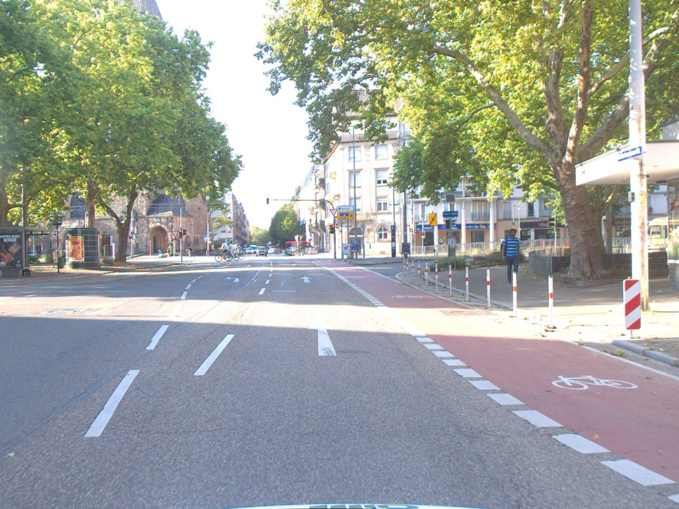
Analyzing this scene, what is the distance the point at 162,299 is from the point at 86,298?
228 cm

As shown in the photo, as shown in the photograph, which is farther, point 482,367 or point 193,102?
point 193,102

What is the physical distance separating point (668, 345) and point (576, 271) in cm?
1185

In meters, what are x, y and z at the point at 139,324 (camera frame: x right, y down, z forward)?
(-3.73, 1.24, 12.77)

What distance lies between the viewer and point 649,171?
57.4ft

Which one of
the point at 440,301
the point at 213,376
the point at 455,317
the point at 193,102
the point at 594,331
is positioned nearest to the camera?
the point at 213,376

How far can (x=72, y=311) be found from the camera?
15.5 m

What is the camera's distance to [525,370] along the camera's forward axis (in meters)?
8.35

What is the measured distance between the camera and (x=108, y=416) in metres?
5.94

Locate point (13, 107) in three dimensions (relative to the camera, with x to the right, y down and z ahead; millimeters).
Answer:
(-15894, -6837, 33096)

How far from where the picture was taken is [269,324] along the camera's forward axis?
1291 cm

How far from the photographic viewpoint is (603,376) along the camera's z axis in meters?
7.95

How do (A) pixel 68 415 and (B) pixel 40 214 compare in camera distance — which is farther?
(B) pixel 40 214

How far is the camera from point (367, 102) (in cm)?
3013

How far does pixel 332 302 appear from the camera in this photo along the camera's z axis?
17.5 m

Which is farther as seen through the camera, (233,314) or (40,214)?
(40,214)

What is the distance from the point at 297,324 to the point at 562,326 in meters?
4.94

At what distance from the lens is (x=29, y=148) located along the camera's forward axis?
107ft

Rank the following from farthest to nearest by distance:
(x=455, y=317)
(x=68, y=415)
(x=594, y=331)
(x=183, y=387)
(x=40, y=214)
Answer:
(x=40, y=214)
(x=455, y=317)
(x=594, y=331)
(x=183, y=387)
(x=68, y=415)

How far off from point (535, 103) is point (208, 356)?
24.2 metres

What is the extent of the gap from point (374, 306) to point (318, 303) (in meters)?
1.53

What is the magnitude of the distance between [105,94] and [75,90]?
8.81 meters

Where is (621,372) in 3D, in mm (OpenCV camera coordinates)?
(3387, 1351, 8319)
